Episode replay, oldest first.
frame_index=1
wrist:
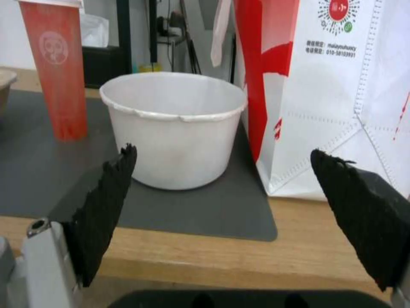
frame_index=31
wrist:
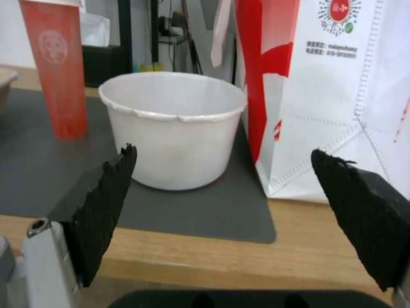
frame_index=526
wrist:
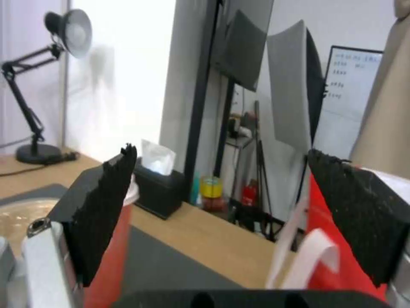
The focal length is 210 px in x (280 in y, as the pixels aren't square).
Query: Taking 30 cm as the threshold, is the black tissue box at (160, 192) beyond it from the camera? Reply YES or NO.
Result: YES
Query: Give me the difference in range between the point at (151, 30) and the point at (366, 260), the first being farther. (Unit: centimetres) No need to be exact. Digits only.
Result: 71
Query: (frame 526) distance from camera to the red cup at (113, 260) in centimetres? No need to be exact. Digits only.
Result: 34
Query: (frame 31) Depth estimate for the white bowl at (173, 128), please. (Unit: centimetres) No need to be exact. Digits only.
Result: 25
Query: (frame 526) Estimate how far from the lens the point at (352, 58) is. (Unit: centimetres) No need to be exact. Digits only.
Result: 206
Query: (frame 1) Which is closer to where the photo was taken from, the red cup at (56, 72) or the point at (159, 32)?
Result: red cup at (56, 72)
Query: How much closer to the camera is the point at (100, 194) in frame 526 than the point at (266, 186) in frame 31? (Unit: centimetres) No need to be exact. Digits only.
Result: 21
